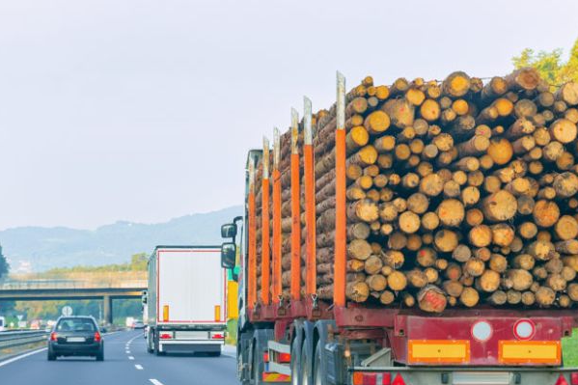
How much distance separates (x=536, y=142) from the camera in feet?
36.7

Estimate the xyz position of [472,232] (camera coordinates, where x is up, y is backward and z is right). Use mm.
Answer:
(-378, -10991, 1752)

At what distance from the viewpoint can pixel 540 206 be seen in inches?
442

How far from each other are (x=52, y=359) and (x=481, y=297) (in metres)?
25.7

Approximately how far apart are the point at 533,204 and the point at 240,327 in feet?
29.3

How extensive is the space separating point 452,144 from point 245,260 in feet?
27.1

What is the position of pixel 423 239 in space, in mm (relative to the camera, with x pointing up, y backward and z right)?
(-458, -11156, 1298)

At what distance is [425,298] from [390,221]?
0.82 meters

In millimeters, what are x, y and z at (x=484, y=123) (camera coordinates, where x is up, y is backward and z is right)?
(676, -11329, 1928)

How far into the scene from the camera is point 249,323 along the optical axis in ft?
60.4

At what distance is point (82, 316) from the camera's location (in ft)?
121

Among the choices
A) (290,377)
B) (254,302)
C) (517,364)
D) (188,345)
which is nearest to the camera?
(517,364)

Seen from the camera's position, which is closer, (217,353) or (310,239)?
(310,239)

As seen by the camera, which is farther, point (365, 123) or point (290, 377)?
point (290, 377)

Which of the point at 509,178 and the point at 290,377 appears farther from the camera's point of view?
the point at 290,377

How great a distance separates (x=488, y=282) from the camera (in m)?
11.0

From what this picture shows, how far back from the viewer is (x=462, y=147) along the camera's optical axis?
11.2 meters

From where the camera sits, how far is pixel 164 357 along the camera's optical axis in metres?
38.0

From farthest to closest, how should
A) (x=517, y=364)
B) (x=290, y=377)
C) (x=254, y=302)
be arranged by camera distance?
(x=254, y=302), (x=290, y=377), (x=517, y=364)

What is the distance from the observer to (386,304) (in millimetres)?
11157

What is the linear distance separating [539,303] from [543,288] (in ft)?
0.51

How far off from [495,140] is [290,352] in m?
4.47

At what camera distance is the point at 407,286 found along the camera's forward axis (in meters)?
11.1
